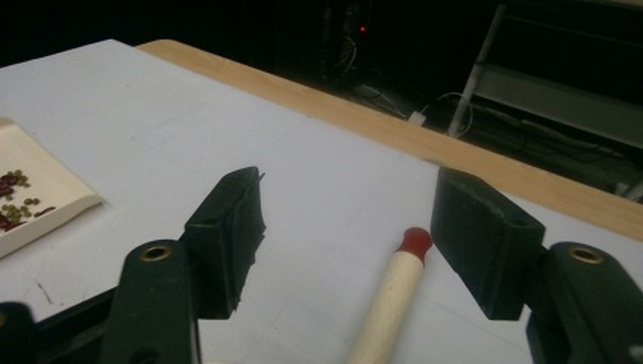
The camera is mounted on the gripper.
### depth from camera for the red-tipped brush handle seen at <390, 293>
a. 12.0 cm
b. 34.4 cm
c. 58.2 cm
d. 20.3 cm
d

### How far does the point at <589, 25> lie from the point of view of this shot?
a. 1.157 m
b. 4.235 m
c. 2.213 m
a

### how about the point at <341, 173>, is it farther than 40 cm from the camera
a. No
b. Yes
a

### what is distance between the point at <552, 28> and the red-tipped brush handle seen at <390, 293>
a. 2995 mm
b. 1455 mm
b

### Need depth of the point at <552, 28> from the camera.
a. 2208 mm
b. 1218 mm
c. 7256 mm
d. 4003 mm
b

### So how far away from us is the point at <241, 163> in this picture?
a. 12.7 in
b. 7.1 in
a

